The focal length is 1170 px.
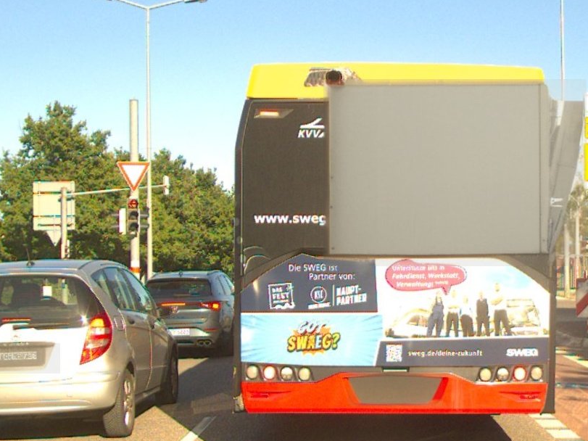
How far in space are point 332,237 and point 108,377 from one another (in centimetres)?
264

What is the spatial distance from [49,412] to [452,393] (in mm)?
3695

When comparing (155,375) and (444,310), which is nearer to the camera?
(444,310)

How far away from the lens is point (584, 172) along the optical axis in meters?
30.3

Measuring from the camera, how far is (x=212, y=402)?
527 inches

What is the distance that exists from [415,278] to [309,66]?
5.89 ft

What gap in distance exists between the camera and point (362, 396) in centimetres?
898

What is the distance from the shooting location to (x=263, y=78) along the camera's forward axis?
30.2 ft

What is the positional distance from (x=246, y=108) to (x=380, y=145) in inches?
43.1

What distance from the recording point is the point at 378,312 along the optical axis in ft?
29.6

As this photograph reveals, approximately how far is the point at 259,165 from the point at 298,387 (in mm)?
1666

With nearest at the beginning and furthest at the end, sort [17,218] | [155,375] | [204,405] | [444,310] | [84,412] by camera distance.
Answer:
1. [444,310]
2. [84,412]
3. [155,375]
4. [204,405]
5. [17,218]

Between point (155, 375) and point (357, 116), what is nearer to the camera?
point (357, 116)

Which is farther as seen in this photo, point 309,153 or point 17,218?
point 17,218

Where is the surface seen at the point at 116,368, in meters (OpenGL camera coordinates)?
(-1.58, -1.27, -10.65)

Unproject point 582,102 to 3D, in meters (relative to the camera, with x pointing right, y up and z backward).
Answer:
(7.58, 2.97, -30.36)

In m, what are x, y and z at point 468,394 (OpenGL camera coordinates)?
(1.35, -1.28, -8.95)

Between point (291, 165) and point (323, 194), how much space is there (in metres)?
0.33

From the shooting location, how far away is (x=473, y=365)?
29.5 ft

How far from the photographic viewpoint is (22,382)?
412 inches

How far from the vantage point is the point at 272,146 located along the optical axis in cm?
914

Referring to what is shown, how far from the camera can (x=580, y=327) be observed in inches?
991

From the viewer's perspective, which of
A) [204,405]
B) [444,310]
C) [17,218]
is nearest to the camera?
[444,310]
